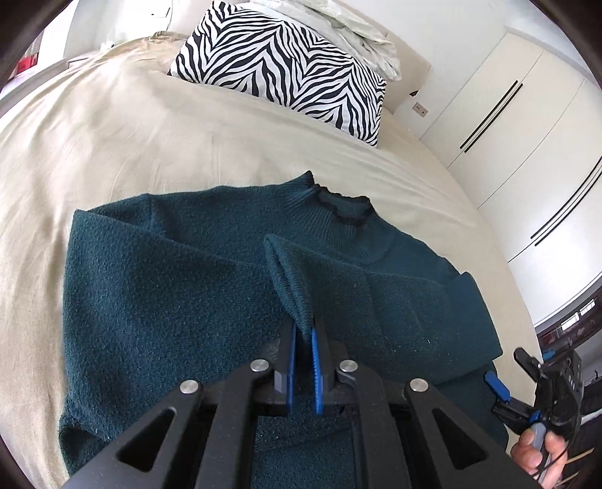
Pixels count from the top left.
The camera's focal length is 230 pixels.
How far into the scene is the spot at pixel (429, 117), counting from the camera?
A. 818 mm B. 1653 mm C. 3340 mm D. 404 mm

B

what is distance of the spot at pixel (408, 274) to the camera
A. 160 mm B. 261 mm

B

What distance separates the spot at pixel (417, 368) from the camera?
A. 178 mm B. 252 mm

A

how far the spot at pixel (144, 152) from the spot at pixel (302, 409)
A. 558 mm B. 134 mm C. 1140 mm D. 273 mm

D

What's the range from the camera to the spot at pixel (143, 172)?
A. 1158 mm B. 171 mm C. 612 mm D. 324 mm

B

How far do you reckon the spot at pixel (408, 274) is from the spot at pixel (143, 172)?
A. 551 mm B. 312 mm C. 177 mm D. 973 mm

B

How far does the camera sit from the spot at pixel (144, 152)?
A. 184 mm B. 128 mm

A

